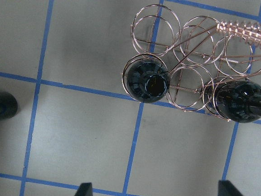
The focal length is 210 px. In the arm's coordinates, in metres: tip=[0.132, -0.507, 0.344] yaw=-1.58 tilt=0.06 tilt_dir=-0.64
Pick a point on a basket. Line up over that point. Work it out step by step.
Basket: at (191, 59)
Going straight down, the gripper lands at: (138, 127)
Error right in the image ≈ 0.127 m
Error up in the image ≈ 0.157 m
Image right, in the arm's axes = (cos(yaw), sin(yaw)) = (cos(-1.58), sin(-1.58)) = (-0.009, -1.000)
Image up, in the arm's axes = (-sin(yaw), cos(yaw)) = (1.000, -0.009)
Move = error right * image right + error up * image up = 0.127 * (-0.009, -1.000) + 0.157 * (1.000, -0.009) = (0.156, -0.128) m
Target = tip + move = (0.132, -0.507) + (0.156, -0.128) = (0.288, -0.635) m
Distance to move = sqrt(0.156^2 + (-0.128)^2) = 0.202 m
Lined up before moving (within 0.02 m)? 0.202 >= 0.02, so no
